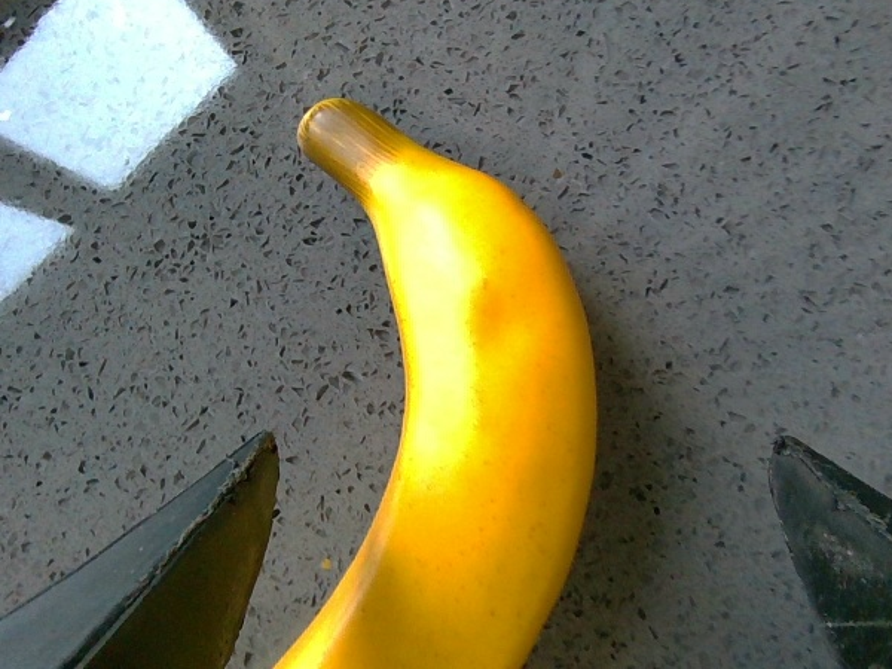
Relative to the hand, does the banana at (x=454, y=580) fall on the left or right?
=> Left
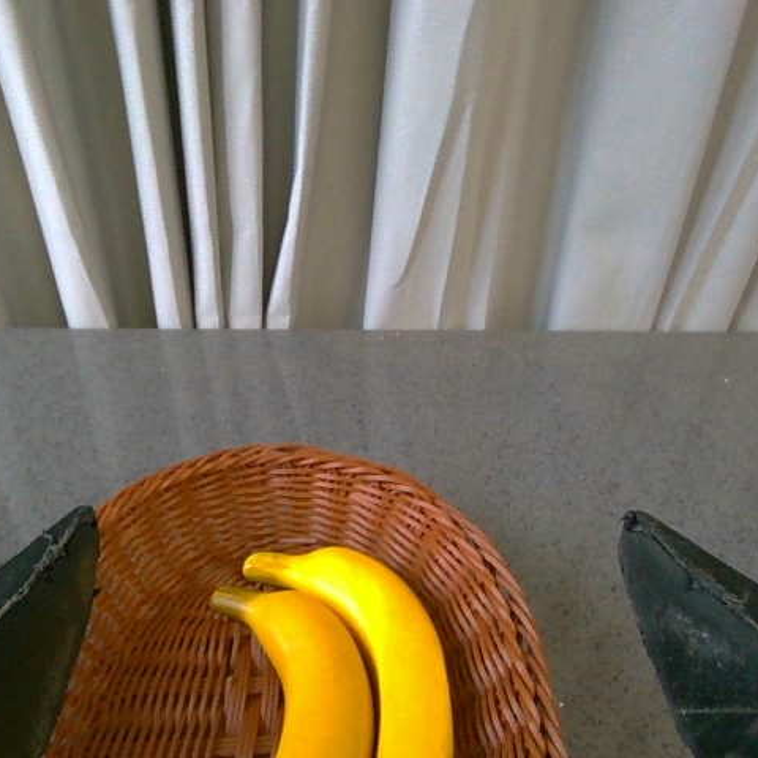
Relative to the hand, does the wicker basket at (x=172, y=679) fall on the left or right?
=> Left
